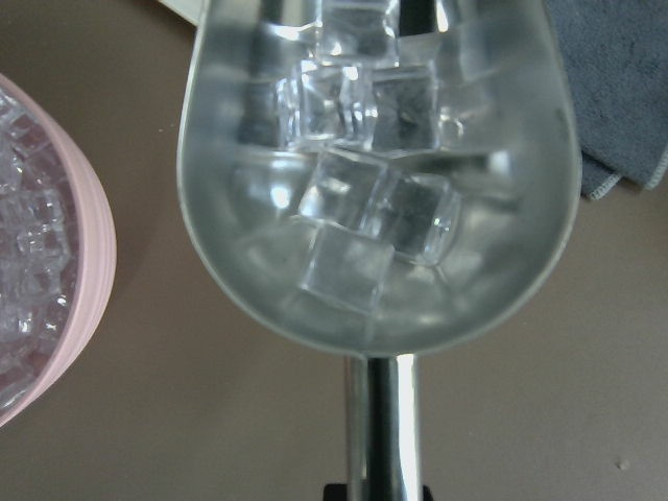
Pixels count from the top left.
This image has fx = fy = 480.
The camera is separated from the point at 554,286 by 12.0 inches.
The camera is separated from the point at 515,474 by 11.9 inches.
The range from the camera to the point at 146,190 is 12.5 inches.
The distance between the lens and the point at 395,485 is 4.3 inches.
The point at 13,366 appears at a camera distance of 10.3 inches.
